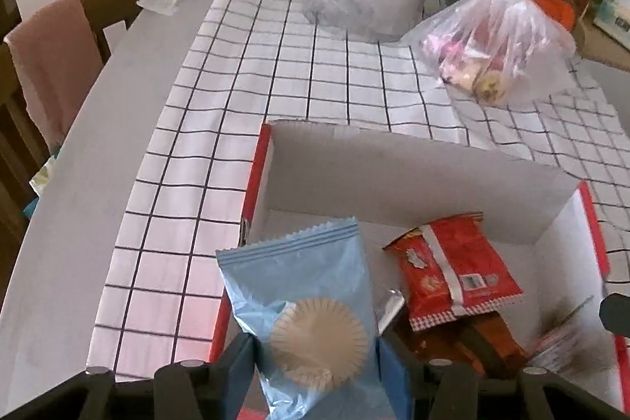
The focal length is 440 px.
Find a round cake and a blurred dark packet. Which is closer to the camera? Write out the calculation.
Round cake: pixel (309, 316), depth ≈ 13.7 cm
Blurred dark packet: pixel (569, 346), depth ≈ 30.5 cm
Depths: 13.7 < 30.5
Answer: round cake
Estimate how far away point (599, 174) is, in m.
0.48
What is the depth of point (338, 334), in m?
0.14
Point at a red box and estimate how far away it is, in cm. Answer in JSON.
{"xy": [592, 224], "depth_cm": 29.7}
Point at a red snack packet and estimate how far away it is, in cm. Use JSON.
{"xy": [453, 272], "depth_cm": 32.5}
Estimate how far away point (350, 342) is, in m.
0.14
